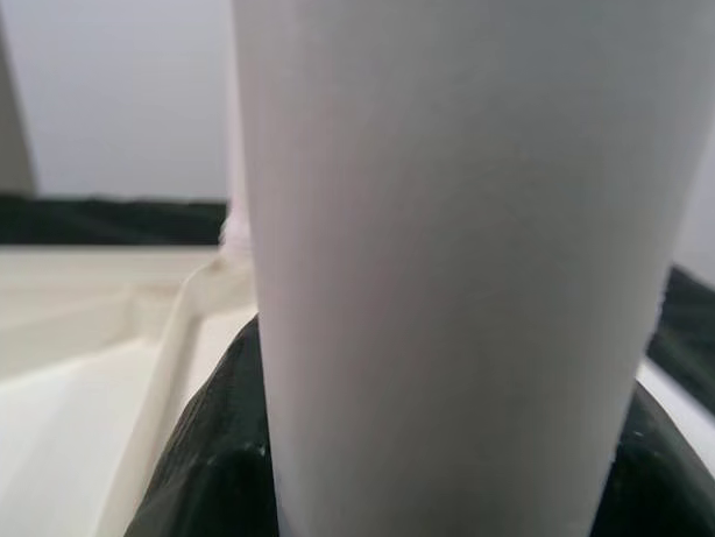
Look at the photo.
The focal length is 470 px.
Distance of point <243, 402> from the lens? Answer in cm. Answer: 6.4 cm from the camera.
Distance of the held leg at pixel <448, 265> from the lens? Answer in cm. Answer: 5.1 cm from the camera.
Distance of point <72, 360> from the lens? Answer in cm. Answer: 27.8 cm from the camera.
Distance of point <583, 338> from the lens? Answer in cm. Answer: 5.6 cm from the camera.
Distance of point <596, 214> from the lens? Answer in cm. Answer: 5.0 cm from the camera.
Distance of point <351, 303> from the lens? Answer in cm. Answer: 5.4 cm from the camera.
